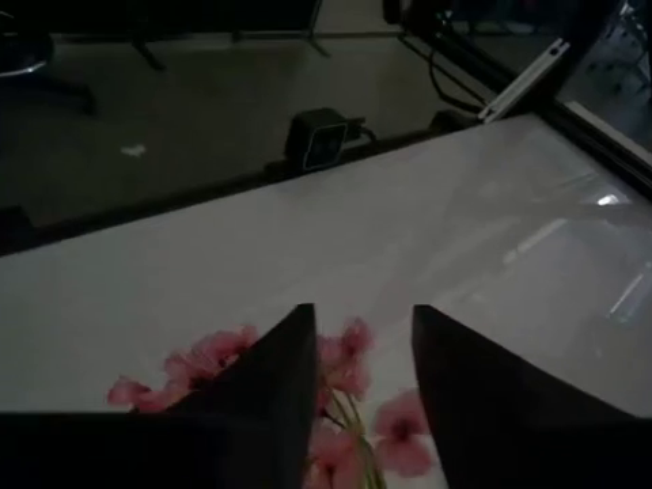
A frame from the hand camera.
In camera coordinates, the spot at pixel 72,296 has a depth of 0.252m.
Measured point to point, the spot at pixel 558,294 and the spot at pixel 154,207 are 0.344m apart.
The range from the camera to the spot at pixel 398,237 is 0.377m.
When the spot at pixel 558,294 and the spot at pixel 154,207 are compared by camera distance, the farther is the spot at pixel 558,294.
